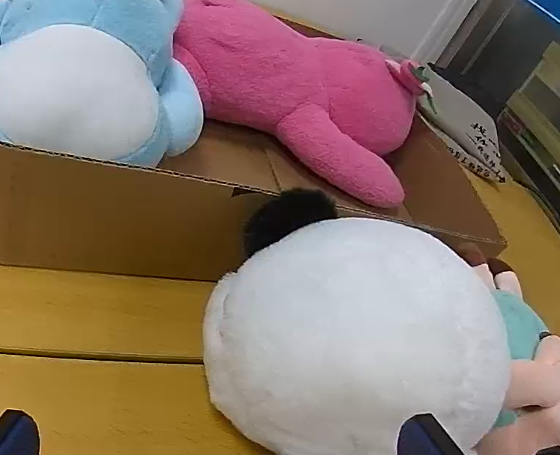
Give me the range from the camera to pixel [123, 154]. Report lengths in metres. 0.244 metres
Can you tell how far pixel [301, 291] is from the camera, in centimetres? 18.6 centimetres
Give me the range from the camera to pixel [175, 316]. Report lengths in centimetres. 26.0 centimetres
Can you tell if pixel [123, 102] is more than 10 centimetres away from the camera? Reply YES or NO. YES
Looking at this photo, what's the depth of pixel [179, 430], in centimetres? 21.2 centimetres
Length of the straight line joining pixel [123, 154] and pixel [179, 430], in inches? 6.1 inches
